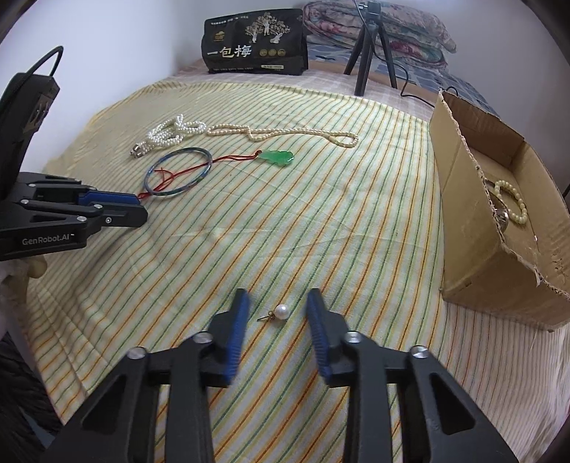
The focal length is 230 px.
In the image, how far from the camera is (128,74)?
13.31 inches

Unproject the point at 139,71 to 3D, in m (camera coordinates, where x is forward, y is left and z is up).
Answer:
(0.360, 0.349, 0.395)

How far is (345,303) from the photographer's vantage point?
11.9cm

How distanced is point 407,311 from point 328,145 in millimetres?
162

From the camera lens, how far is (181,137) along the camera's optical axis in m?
0.224

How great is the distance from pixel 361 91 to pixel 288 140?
21.9 cm

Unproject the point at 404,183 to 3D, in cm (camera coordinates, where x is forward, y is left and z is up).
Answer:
(17.3, -10.3, 4.2)

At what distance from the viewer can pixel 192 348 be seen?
0.217 feet

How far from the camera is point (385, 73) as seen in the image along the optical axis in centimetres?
50.7

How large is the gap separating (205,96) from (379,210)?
1.045ft

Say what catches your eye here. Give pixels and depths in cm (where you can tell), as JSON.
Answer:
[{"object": "torn brown cardboard box", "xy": [466, 227], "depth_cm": 10.5}, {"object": "cream bead bracelet", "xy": [512, 199]}]

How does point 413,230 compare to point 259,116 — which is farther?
point 259,116

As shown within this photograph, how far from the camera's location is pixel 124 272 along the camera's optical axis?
0.133 meters

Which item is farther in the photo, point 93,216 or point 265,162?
point 265,162

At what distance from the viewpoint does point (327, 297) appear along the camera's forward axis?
4.80 inches

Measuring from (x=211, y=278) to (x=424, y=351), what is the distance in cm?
11.8

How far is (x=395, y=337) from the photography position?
0.346ft
